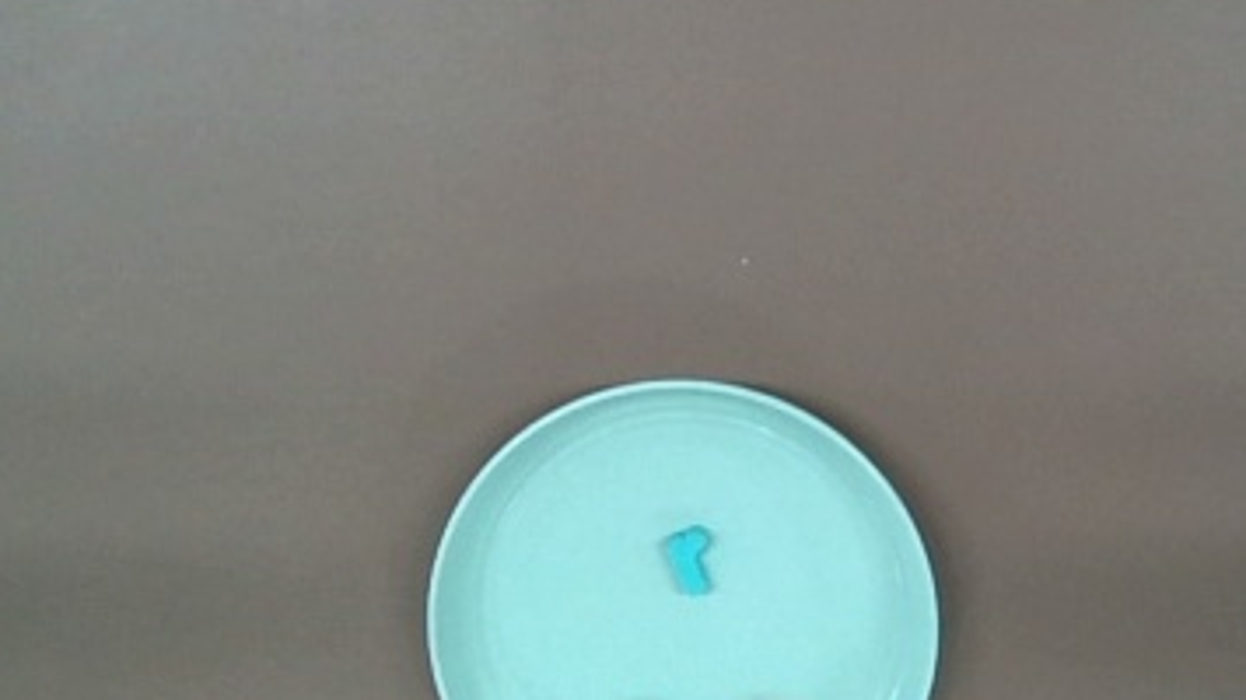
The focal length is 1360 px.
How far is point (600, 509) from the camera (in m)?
0.541
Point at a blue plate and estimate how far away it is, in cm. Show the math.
Location: (677, 565)
Endpoints: (428, 626), (936, 626)
Apparent span = 936 - 428 = 508 px
True span ≈ 19.9 cm
Distance = focal length * true span / apparent span = 1360 * 19.9 / 508 = 53.3 cm
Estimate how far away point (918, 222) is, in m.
0.525
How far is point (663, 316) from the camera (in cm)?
53.3
